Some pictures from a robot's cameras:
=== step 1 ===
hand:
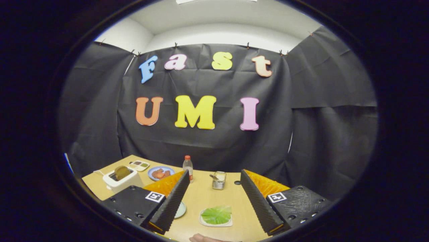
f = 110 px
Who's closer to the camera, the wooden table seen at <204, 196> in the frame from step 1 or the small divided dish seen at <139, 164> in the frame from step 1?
The wooden table
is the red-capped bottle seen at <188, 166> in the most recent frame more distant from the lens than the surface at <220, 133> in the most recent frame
No
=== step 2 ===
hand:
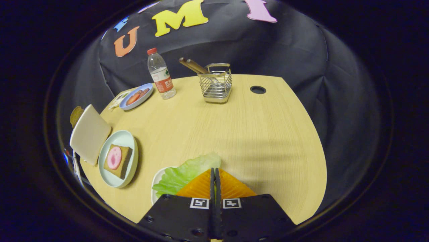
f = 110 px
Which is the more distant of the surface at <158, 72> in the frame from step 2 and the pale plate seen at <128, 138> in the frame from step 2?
The surface at <158, 72> in the frame from step 2
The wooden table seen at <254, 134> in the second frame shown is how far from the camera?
8.9 inches
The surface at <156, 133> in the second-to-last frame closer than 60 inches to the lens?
Yes
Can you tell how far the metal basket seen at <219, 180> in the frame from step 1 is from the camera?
21.3 inches
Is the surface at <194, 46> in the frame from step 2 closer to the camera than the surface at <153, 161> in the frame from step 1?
Yes
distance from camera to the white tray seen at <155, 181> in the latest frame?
5.9 inches
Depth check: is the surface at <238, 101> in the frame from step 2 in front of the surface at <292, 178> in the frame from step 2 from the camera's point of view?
No
